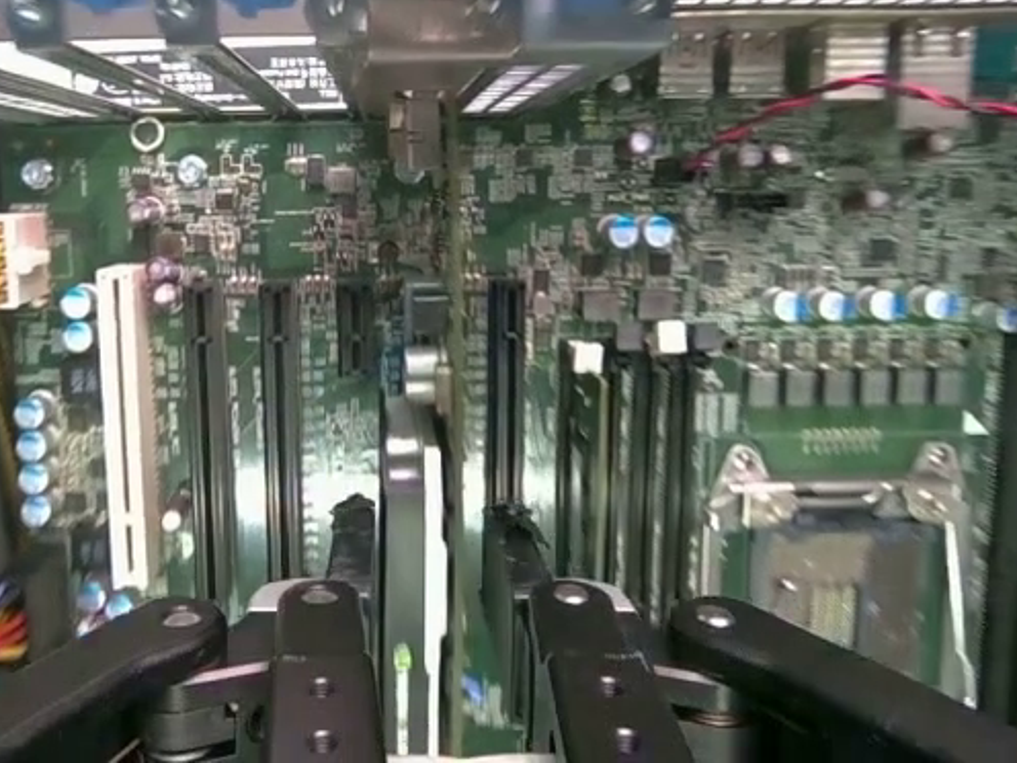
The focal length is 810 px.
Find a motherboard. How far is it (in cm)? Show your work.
Position in the image: (722, 357)
Opposite edges: (19, 451), (999, 386)
Size in the image = sqrt((999 - 19)^2 + (451 - 386)^2) = 982 px
Real size ≈ 27.0 cm
Distance = focal length * real size / size in the image = 810 * 27.0 / 982 = 22.3 cm
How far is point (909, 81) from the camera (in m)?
0.186
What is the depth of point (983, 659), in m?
0.231
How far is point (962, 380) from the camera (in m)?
0.223
